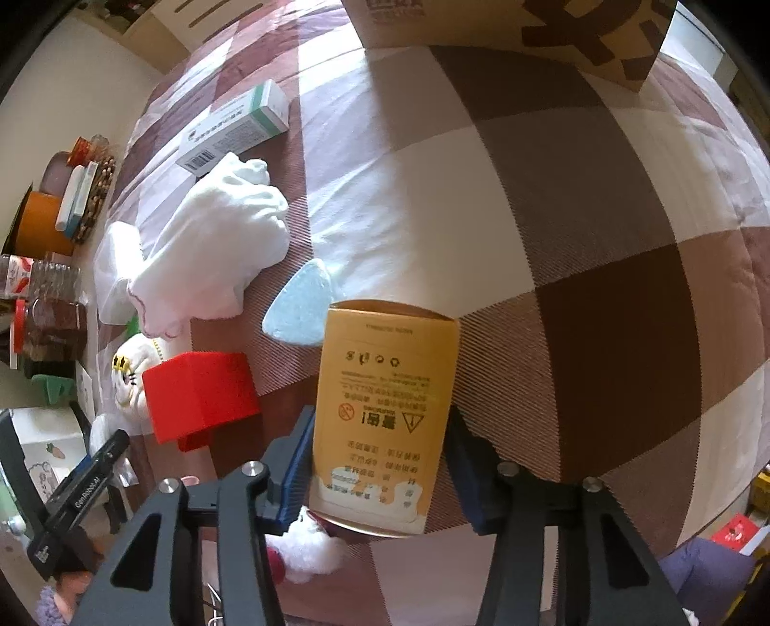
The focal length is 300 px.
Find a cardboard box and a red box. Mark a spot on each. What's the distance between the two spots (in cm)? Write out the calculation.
Cardboard box: pixel (389, 357), depth ≈ 9.8 cm
Red box: pixel (196, 392), depth ≈ 11.7 cm
Offset in the image plane ≈ 9.0 cm
Depth offset = 11.7 - 9.8 = 1.9 cm
Straight-line distance = √(offset in the image plane² + depth offset²) = √(9.0² + 1.9²) = 9.2 cm
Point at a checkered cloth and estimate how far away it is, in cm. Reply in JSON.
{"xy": [589, 225], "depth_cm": 11.6}
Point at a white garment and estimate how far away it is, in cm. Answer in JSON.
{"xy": [228, 231], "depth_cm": 13.4}
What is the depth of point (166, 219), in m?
0.20
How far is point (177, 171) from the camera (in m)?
0.20
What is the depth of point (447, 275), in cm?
13.6
